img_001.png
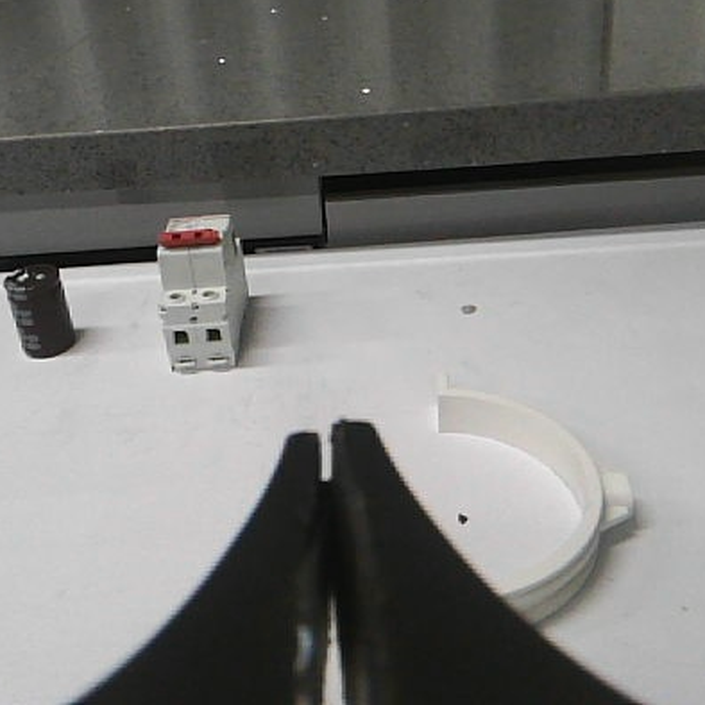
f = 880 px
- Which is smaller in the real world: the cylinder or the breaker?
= cylinder
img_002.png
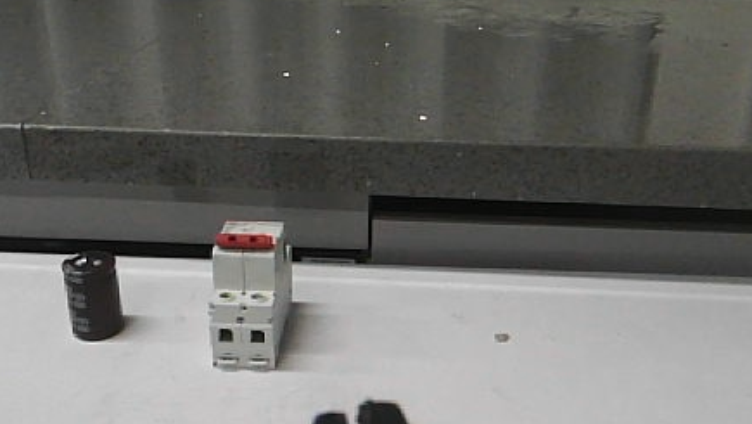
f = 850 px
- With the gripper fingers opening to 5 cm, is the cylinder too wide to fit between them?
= No.
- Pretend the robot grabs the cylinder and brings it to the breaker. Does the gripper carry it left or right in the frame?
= right
